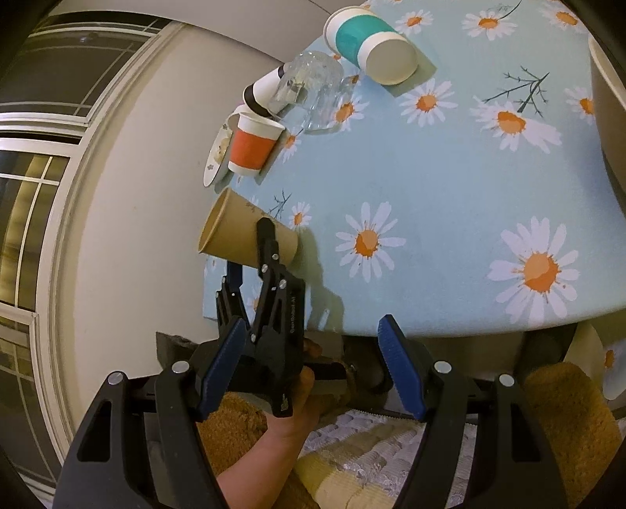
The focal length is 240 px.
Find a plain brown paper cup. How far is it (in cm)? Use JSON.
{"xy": [229, 234], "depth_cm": 20.0}
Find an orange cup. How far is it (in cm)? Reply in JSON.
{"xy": [255, 138], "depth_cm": 31.2}
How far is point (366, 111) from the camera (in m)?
0.207
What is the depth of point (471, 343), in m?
0.432
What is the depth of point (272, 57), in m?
1.233
